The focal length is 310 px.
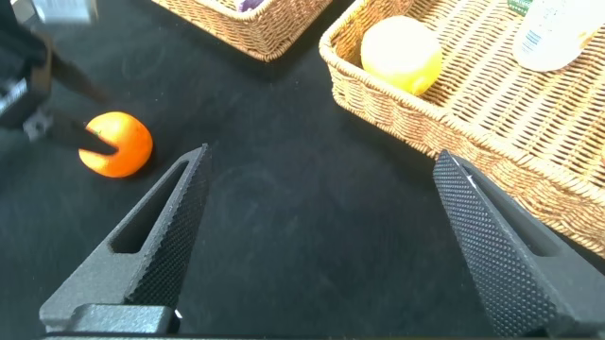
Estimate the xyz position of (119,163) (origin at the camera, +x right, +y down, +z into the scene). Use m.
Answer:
(-0.197, -0.010, 0.333)

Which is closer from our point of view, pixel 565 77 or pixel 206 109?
pixel 565 77

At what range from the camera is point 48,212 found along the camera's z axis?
0.380 metres

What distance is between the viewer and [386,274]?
0.798ft

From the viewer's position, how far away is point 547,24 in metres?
0.233

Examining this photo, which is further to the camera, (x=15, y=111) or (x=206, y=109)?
(x=206, y=109)

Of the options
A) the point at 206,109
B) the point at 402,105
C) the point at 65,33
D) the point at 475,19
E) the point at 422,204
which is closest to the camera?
the point at 402,105

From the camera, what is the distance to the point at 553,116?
0.839 ft

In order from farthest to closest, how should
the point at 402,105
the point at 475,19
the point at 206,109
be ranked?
the point at 206,109 → the point at 475,19 → the point at 402,105

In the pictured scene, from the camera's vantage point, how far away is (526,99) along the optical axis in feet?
0.881

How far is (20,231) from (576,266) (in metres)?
0.520

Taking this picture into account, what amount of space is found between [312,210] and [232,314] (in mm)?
115

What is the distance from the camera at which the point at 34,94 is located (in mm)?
248

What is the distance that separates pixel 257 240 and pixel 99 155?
0.174 m

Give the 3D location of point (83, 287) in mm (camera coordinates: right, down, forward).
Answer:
(-49, 26, 68)

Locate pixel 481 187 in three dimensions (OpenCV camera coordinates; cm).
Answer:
(5.9, 0.5, 9.9)

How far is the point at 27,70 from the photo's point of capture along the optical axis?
0.844ft

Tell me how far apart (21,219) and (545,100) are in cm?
59.7

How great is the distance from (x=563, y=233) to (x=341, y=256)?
0.534 ft

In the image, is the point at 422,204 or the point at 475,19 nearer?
the point at 422,204

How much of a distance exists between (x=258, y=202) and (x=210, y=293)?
93 millimetres

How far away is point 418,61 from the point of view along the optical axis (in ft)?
0.836

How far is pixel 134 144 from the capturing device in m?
0.338
